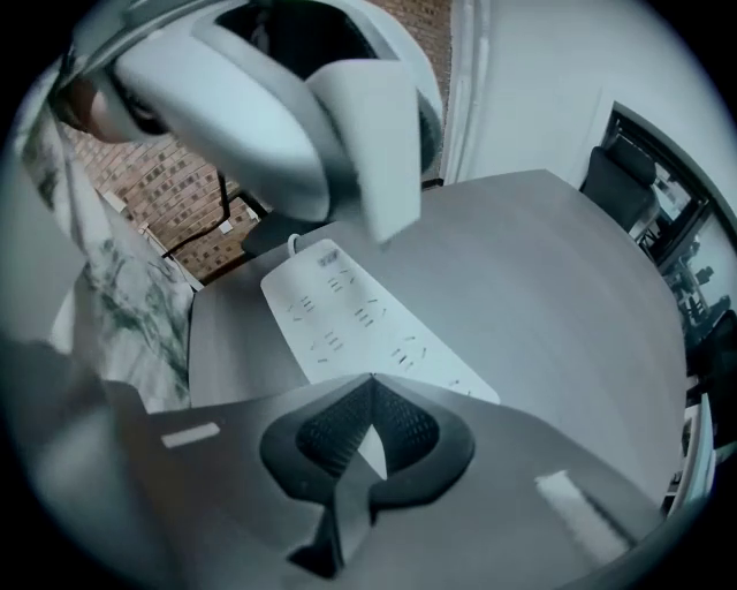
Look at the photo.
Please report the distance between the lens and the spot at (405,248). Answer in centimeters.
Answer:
It's roughly 20.0 cm from the lens.
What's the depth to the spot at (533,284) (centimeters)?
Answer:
About 16.1 cm.
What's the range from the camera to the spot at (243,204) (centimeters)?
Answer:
About 100.5 cm from the camera.
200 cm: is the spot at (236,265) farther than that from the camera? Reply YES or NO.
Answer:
NO
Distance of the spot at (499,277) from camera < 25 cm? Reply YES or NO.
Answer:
YES
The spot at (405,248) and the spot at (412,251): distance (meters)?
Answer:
Best guess: 0.010 m.
